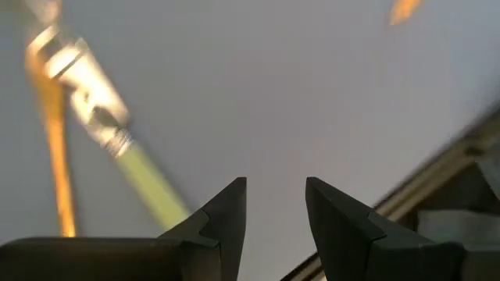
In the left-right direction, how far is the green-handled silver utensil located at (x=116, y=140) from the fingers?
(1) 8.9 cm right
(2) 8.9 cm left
(2)
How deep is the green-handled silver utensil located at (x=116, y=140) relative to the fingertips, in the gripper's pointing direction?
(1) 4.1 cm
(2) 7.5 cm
(1)
